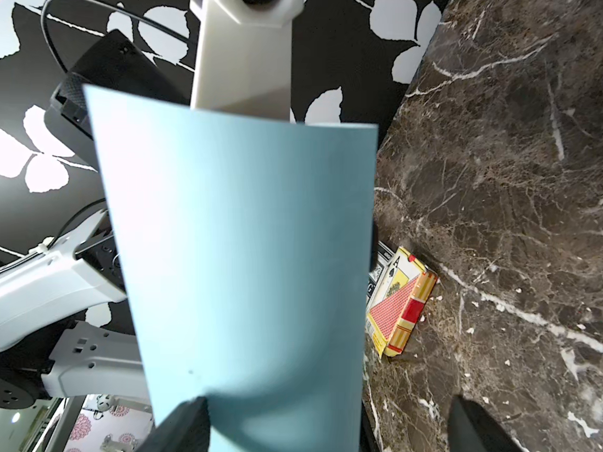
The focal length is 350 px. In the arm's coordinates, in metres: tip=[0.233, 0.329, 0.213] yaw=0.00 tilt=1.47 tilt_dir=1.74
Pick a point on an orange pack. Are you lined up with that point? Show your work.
Orange pack: at (403, 303)
Spot straight below the gripper: right of the picture
Gap right in the picture ≈ -0.148 m
Gap up in the picture ≈ 0.210 m
Picture right, in the arm's axes = (cos(yaw), sin(yaw)) = (cos(0.00), sin(0.00)) = (1.000, 0.000)
Picture up, in the arm's axes = (-sin(yaw), cos(yaw)) = (0.000, 1.000)
Move = gap right · picture right + gap up · picture up = -0.148 · (1.000, 0.000) + 0.210 · (0.000, 1.000) = (-0.148, 0.210) m
New position = tip + move = (0.233, 0.329) + (-0.148, 0.210) = (0.085, 0.539) m
Distance to move = √((-0.148)² + 0.210²) = 0.257 m
Lined up (within 0.02 m)? 0.257 ≥ 0.02, so no
